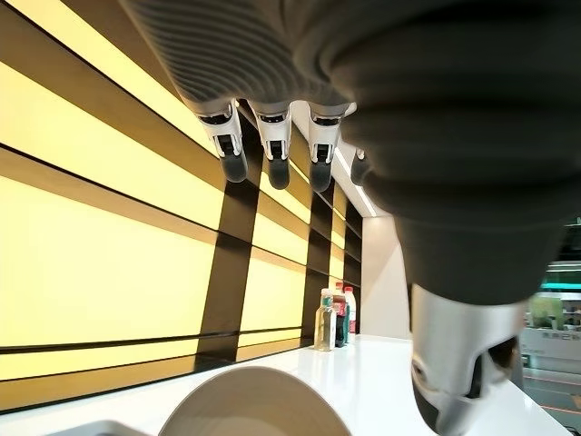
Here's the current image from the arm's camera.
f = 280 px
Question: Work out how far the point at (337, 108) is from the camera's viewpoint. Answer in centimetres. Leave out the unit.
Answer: 14.0

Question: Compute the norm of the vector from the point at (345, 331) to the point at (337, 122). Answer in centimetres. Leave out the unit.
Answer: 119.2

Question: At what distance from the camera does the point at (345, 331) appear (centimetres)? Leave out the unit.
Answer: 123.2

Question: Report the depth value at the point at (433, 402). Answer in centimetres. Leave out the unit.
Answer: 9.4

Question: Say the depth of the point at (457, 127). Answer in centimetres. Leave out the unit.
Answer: 5.7

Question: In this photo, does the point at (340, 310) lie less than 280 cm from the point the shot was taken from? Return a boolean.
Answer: True

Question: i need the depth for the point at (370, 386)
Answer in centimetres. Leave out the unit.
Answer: 66.6

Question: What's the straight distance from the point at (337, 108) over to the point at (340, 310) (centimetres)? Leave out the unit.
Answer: 116.6

